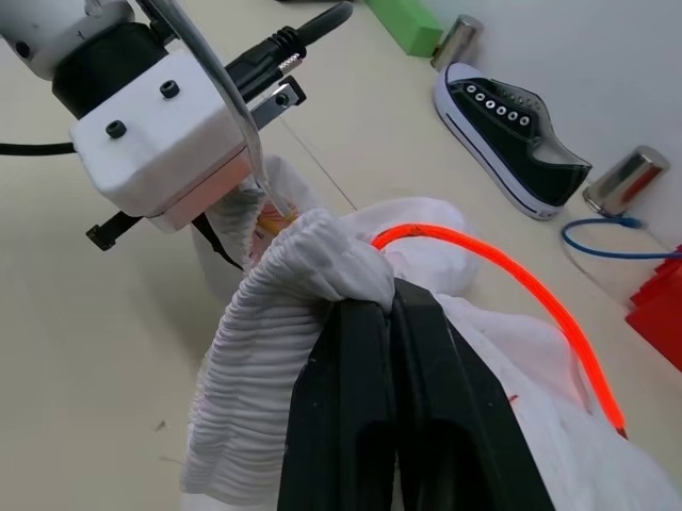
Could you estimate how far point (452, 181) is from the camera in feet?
1.56

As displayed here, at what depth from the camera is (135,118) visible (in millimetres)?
136

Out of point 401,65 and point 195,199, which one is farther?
point 401,65

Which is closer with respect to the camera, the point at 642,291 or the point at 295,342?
the point at 295,342

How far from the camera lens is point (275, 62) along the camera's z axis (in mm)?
156

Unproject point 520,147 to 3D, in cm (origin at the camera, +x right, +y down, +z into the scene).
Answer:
(21.8, -12.9, 49.7)

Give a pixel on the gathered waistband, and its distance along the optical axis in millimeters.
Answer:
[310,267], 75 millimeters

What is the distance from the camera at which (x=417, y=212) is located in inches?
14.17

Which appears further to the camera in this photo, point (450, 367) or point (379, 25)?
point (379, 25)

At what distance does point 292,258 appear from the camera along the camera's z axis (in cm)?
7.5

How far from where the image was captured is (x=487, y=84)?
0.55m

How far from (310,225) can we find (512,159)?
481 mm

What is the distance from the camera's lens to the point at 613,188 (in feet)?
1.70

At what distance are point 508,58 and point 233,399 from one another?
26.86 inches

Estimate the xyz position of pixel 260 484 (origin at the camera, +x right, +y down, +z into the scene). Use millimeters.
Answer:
(-18, 55, 99)

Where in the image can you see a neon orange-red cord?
[515,268]

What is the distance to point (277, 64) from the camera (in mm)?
157

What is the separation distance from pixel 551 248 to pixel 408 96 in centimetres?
27.5

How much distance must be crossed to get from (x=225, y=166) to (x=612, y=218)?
1.814 feet
